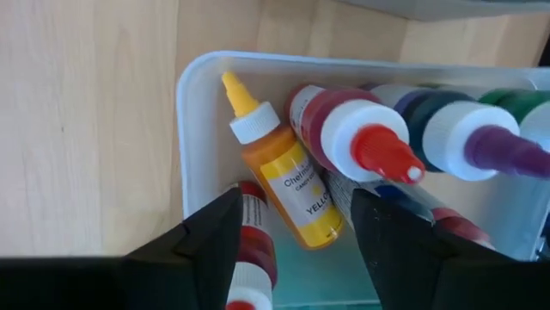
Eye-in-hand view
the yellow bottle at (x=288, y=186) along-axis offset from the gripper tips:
5.0cm
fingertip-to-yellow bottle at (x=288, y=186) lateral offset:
left: 0.2cm
